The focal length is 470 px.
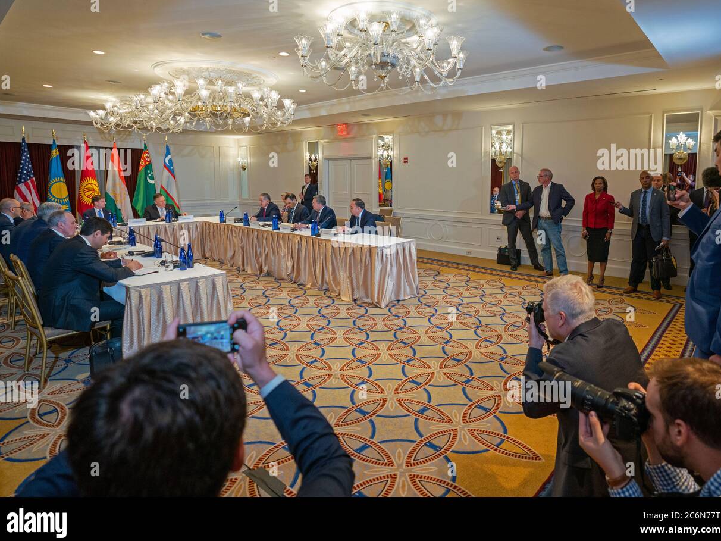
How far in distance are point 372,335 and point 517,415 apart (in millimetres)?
1885

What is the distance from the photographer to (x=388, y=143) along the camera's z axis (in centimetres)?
1053

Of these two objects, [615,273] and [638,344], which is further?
[615,273]

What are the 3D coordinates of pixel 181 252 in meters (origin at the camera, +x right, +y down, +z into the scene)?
(-1.69, -0.17, 4.46)

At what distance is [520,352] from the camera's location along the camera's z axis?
4319 mm

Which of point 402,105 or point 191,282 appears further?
point 402,105

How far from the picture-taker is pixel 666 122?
6826 mm

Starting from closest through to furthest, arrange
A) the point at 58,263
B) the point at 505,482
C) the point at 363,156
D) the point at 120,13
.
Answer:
the point at 505,482 < the point at 58,263 < the point at 120,13 < the point at 363,156

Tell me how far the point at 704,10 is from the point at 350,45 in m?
3.13

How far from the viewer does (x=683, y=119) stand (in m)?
6.69

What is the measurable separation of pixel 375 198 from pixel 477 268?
3586 millimetres

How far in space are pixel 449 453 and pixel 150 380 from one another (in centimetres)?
241

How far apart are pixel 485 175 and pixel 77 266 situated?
717 centimetres

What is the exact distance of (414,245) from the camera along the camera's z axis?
6121 millimetres

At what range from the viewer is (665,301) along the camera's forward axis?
6.00 meters

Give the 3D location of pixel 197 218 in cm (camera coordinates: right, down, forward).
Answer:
(-334, -106, 964)

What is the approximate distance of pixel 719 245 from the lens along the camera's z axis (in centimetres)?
204

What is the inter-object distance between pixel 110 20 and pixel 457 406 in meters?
4.85

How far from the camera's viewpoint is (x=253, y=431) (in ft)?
9.86

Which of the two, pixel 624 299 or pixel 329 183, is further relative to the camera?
pixel 329 183

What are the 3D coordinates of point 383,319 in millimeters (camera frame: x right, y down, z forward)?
(261, 552, 5341)

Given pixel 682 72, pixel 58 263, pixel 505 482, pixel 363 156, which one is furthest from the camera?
pixel 363 156

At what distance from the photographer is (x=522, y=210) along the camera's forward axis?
794 cm
